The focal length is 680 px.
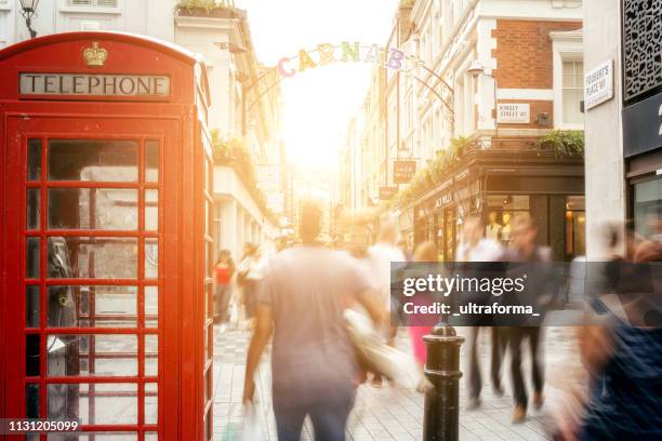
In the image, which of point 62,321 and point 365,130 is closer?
point 62,321

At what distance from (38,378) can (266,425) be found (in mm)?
3008

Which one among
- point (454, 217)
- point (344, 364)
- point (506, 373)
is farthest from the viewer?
point (454, 217)

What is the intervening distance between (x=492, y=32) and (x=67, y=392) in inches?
759

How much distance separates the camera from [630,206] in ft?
35.5

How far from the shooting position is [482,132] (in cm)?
2078

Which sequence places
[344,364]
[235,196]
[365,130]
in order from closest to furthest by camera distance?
1. [344,364]
2. [235,196]
3. [365,130]

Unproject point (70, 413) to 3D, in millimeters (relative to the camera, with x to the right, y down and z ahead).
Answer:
(-1664, 1235, 4363)

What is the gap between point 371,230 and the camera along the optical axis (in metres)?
54.1

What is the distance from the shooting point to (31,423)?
391 centimetres

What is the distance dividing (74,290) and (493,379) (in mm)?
5056

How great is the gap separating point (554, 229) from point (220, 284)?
1099 cm

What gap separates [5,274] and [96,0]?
1734 cm

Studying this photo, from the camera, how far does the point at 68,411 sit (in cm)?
433

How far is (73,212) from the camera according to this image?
4270 mm

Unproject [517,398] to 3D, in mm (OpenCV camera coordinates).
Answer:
(1816, 1732, 6641)

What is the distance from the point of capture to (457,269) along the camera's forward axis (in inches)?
434

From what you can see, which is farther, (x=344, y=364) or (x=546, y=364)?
(x=546, y=364)

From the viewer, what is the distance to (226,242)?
21.1m

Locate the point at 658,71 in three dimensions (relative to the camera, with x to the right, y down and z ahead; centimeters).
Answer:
(475, -216, 991)

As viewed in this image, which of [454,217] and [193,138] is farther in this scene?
[454,217]

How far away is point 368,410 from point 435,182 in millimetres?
19761

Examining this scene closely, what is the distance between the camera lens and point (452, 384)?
5.28 metres
